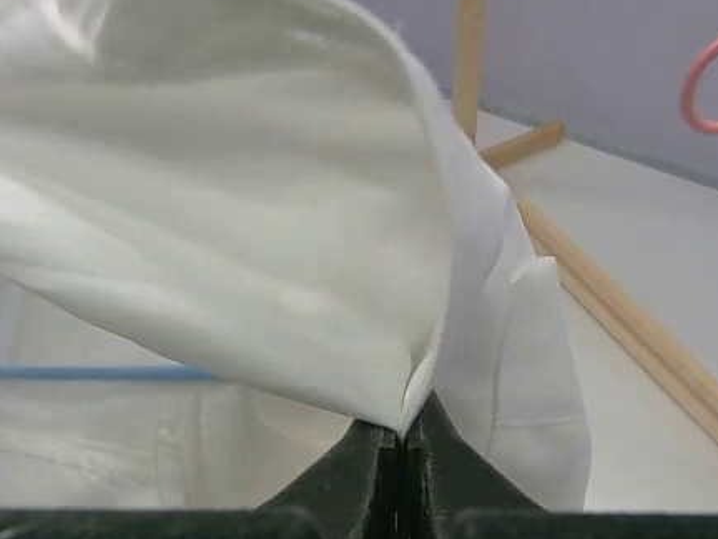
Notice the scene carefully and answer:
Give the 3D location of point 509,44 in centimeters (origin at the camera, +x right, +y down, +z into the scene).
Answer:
(17.9, -26.6, 78.5)

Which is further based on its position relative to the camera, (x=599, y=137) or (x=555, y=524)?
(x=599, y=137)

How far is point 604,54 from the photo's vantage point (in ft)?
2.359

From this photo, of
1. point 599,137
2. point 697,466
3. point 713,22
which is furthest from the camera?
point 599,137

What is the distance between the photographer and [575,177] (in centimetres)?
73.0

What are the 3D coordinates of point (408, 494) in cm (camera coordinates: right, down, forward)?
(0.6, 3.0, 8.3)

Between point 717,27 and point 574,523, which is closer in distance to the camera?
point 574,523

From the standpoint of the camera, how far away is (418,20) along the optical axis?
0.845 m

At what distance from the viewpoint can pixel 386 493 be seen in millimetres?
84

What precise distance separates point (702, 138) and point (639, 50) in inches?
4.75

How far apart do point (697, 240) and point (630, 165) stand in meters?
0.129

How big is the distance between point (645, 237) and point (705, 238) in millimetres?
61

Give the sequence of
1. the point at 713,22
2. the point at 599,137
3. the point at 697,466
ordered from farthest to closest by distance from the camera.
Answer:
the point at 599,137 → the point at 713,22 → the point at 697,466

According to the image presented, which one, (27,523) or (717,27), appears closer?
(27,523)

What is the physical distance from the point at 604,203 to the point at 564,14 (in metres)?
0.211

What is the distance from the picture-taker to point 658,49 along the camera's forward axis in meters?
0.679

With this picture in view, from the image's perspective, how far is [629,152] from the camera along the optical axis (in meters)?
0.762

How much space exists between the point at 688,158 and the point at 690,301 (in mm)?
213

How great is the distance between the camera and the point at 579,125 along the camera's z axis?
79.0cm

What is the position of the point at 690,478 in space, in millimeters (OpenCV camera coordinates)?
(262, 164, 484)

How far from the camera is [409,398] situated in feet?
0.395

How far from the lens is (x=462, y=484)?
3.37 inches

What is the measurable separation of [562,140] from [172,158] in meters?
0.677
